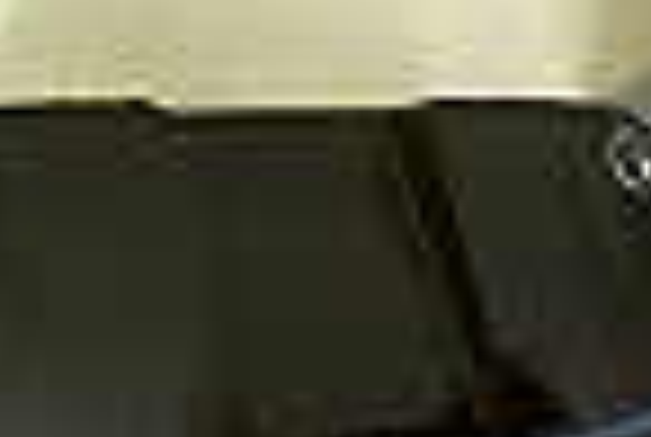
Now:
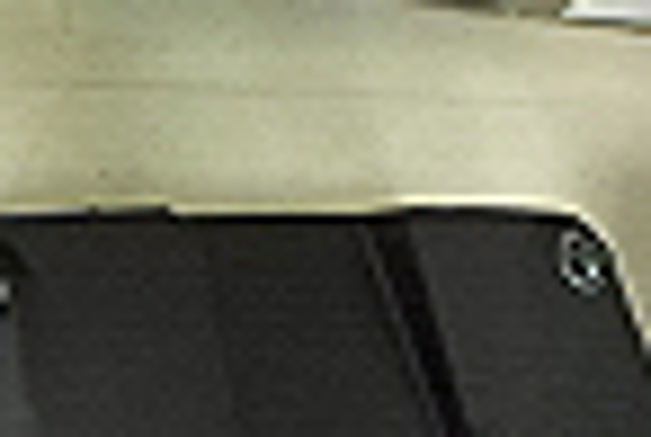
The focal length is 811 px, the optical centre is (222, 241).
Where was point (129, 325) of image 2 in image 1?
[99, 232]
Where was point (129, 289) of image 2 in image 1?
[99, 191]
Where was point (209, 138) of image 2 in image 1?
[220, 31]
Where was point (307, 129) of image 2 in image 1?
[331, 21]
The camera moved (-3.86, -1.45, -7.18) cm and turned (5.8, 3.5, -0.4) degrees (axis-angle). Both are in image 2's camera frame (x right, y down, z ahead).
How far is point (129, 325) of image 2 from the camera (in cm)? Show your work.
Match in image 1: (99, 232)
Lens distortion: small
With the camera's turn undone = (99, 232) rotated by (-5.8, -3.5, 0.4) degrees = (47, 314)
Parallax in x = 47 - 129 = -82 px
Pixels from centre = 47 - 222 = -175 px
Depth = (focal length * move right - pixels from centre * move ahead) / parallax = (811 * (-3.86) - (-175) * (-7.18)) / (-82) = (-3130.46 - 1256.5) / (-82) = -4386.96 / (-82) = 53.5 cm
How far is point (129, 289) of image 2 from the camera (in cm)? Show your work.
Match in image 1: (99, 191)
Lens distortion: small
With the camera's turn undone = (99, 191) rotated by (-5.8, -3.5, 0.4) degrees = (48, 272)
Parallax in x = 48 - 129 = -81 px
Pixels from centre = 48 - 222 = -174 px
Depth = (focal length * move right - pixels from centre * move ahead) / parallax = (811 * (-3.86) - (-174) * (-7.18)) / (-81) = (-3130.46 - 1249.32) / (-81) = -4379.78 / (-81) = 54.1 cm
